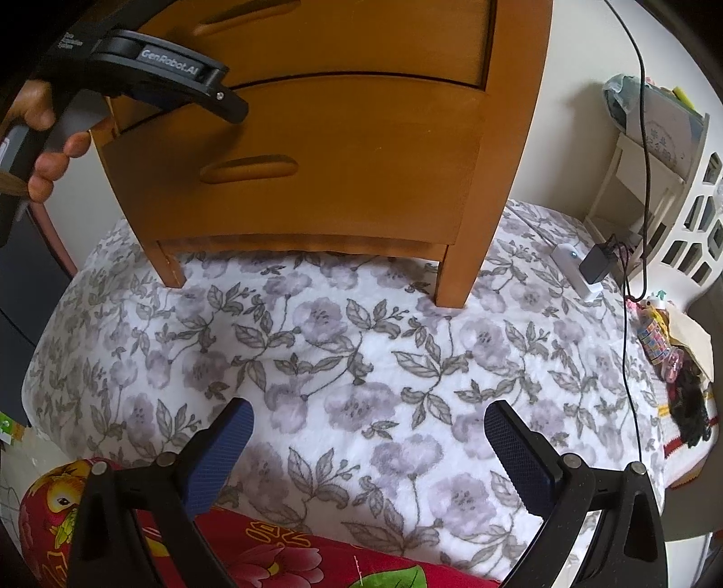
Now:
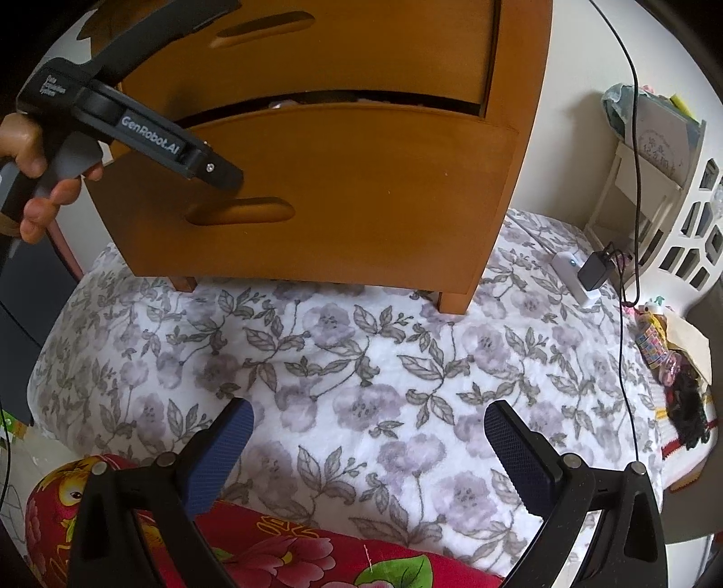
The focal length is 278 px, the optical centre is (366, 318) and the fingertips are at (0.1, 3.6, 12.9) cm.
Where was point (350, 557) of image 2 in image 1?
[340, 567]
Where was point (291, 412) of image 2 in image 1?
[281, 413]
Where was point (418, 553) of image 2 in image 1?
[411, 563]
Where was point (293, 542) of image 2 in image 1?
[281, 551]
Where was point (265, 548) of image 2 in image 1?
[253, 556]
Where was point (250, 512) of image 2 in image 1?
[241, 516]
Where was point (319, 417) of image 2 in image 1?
[310, 417]
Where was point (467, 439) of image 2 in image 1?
[465, 440]
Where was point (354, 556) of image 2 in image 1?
[344, 566]
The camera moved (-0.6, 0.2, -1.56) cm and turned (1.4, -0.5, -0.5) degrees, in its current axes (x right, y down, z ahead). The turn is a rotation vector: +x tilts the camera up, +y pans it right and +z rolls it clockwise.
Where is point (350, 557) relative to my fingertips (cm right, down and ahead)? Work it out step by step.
Match in image 1: (340, 567)
Lens distortion: too large to triangulate
Estimated depth ≈ 12.5 cm
Right of the camera ≈ -1.0 cm
Down from the camera ≈ 14.8 cm
Offset = (right, down, depth) − fingertips = (-1.0, 14.8, 12.5) − (0.1, 3.6, 12.9) = (-1.1, 11.2, -0.4) cm
Between the fingers? no
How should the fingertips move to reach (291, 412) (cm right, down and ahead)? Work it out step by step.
Match in image 1: (281, 413)
Lens distortion: small
Corrected for the turn = (281, 413) rotated by (-1.4, 0.5, 0.5) degrees = (282, 420)
Shift in x = 282 − 291 = -9 px, too small to triangulate
Estimated depth ≈ 28.8 cm
Right of the camera ≈ -8.3 cm
Down from the camera ≈ 10.4 cm
Offset = (right, down, depth) − fingertips = (-8.3, 10.4, 28.8) − (0.1, 3.6, 12.9) = (-8.4, 6.8, 15.9) cm
Between the fingers? no
